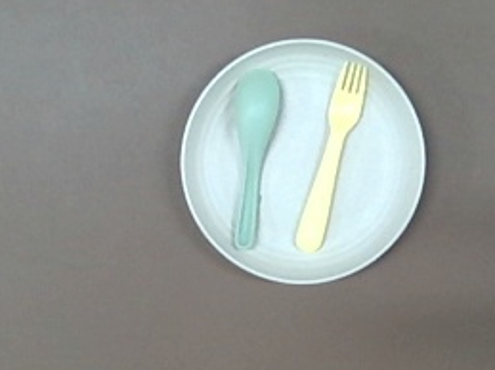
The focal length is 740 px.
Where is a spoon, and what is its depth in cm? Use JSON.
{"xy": [255, 102], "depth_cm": 60.2}
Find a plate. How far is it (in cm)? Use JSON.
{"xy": [379, 191], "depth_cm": 62.5}
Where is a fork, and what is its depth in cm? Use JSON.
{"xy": [352, 81], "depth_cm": 60.4}
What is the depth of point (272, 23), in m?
0.608
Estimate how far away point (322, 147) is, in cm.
62.3
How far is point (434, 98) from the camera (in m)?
0.612
